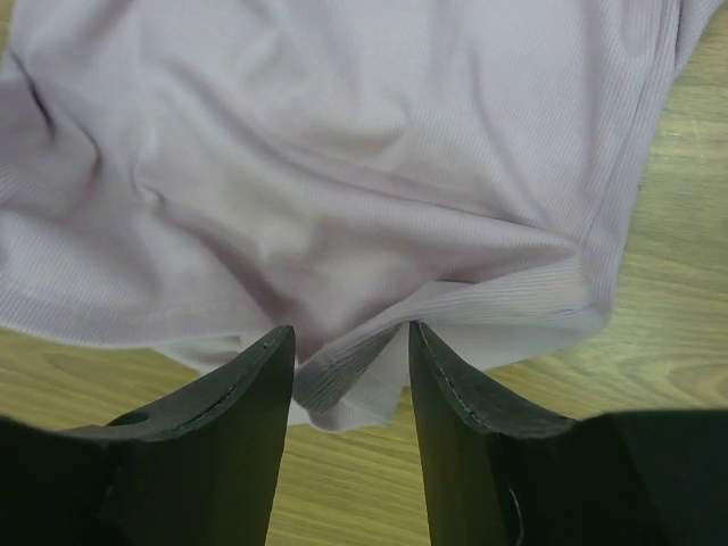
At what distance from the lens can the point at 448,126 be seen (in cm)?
17.4

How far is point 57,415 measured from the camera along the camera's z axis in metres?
0.288

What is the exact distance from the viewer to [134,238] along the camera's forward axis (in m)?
0.208

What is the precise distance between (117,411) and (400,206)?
0.224 metres

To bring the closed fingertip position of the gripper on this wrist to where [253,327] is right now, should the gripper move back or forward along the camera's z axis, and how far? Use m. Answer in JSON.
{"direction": "forward", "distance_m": 0.042}

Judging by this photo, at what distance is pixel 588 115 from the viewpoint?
178 millimetres

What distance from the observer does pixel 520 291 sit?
0.160 meters

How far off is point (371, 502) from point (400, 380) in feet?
0.310

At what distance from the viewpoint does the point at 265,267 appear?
0.207 meters

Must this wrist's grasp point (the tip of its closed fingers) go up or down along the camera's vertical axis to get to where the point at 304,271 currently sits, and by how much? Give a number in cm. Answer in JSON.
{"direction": "up", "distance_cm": 2.1}

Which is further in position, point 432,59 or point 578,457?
point 432,59

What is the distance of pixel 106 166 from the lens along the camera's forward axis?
229 mm

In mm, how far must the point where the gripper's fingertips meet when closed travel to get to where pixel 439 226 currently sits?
57

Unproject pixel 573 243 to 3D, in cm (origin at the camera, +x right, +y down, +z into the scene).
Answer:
(7.7, -1.2, 16.6)

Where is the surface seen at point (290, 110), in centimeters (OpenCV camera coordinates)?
(-3.2, -7.0, 19.0)

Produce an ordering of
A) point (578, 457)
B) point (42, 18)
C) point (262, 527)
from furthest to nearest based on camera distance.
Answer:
1. point (42, 18)
2. point (262, 527)
3. point (578, 457)

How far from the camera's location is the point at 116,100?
221 millimetres

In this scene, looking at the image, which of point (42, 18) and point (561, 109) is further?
point (42, 18)

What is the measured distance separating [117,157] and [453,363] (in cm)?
20.9

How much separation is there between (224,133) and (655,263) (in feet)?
0.627

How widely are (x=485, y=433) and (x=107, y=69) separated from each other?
24.7 cm

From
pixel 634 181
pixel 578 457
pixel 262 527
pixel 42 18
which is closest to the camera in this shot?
pixel 578 457

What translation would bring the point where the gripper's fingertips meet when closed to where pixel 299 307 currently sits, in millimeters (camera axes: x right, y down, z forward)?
(-25, -5, 57)

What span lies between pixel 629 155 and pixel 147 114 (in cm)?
21.4

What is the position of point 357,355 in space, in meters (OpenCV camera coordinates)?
(-0.003, 0.029, 0.165)

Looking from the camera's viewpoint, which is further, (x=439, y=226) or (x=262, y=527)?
(x=439, y=226)

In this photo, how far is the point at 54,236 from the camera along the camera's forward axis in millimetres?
179
